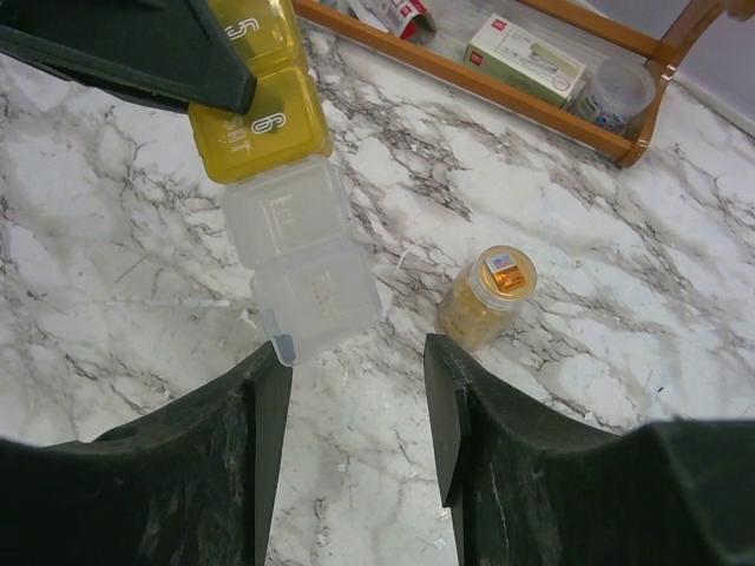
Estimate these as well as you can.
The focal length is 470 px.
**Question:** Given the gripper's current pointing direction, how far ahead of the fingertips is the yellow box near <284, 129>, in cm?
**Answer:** 5 cm.

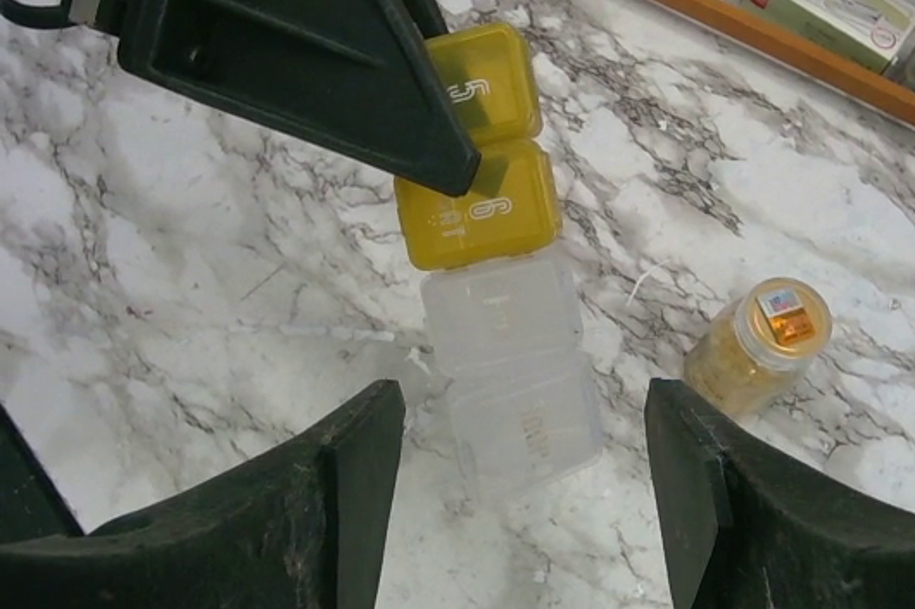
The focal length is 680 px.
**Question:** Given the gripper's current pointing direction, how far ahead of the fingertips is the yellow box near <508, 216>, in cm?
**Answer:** 5 cm.

